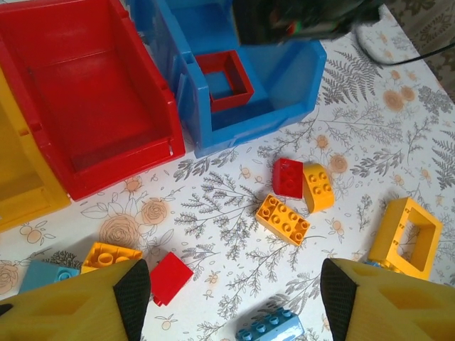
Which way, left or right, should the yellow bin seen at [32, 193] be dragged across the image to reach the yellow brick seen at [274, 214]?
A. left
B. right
B
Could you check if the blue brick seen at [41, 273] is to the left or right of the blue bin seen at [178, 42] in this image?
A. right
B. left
B
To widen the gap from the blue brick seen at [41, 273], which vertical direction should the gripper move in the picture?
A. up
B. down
A
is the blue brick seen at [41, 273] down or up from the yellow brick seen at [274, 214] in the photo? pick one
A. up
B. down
B
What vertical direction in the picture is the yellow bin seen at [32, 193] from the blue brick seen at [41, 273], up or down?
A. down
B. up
B
